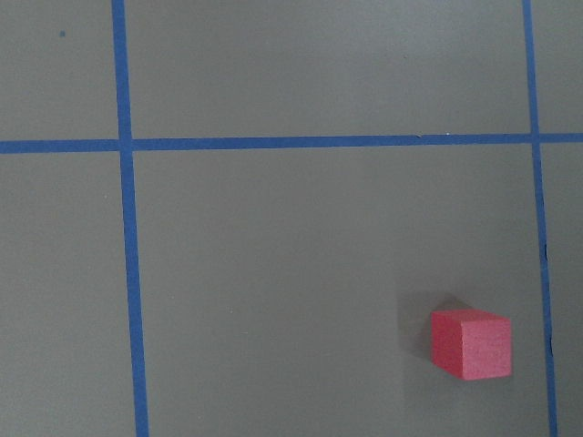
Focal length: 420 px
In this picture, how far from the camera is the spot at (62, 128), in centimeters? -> It's roughly 34.2 cm from the lens.
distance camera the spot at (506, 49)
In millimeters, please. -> I'd estimate 431 mm.
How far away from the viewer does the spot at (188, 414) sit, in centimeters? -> It's about 36.0 cm away.
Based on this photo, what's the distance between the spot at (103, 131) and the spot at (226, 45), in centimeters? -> Best guess: 12.8 cm.
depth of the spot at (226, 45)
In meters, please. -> Roughly 0.371 m.
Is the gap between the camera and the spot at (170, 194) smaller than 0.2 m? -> nope
